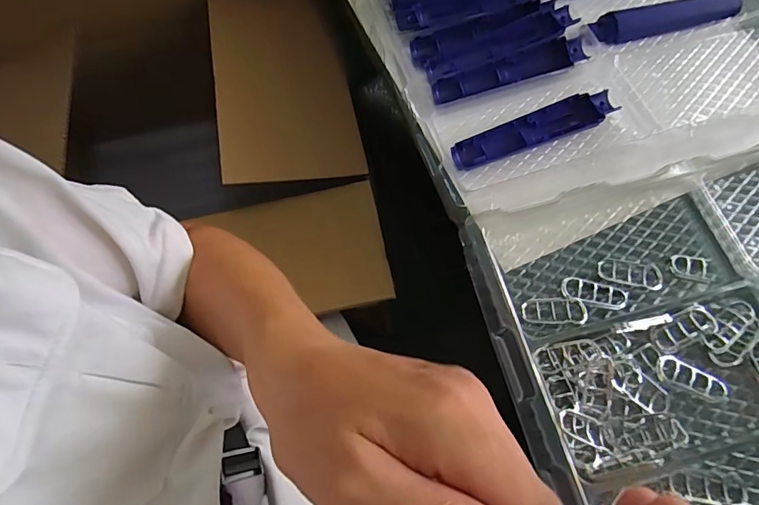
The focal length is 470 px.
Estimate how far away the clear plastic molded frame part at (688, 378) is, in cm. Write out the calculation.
Edge pixels: (656, 363), (728, 397)
True size ≈ 6.2 cm
Size in pixels = √((728 − 656)² + (397 − 363)²) = 80 px
Distance = focal length × true size / size in pixels = 470 × 6.2 / 80 = 36.4 cm
